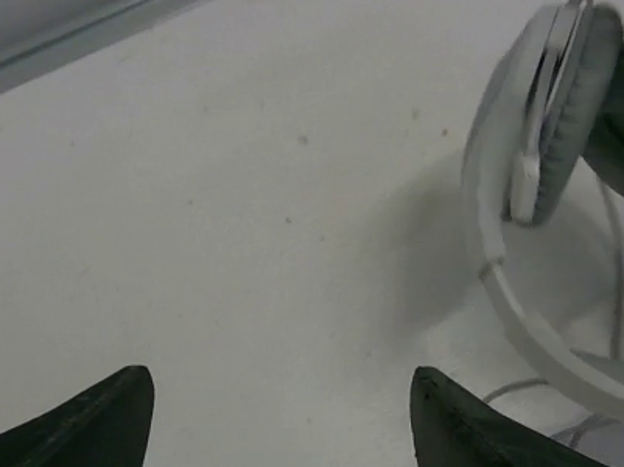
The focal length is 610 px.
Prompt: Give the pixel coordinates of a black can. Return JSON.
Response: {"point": null}

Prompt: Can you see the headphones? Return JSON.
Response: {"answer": true}

